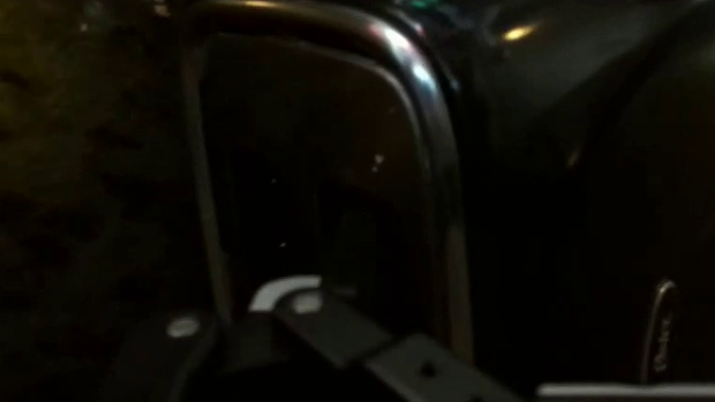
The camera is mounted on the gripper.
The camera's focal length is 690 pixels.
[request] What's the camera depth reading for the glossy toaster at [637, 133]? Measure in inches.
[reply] 6.7 inches
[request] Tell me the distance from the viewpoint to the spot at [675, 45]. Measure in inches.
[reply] 6.7 inches
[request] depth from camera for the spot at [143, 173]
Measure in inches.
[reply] 10.0 inches
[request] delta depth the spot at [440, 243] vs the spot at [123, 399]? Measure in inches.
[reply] 2.1 inches
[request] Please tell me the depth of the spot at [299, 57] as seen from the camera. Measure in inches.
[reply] 6.4 inches
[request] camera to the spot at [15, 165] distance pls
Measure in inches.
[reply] 8.7 inches
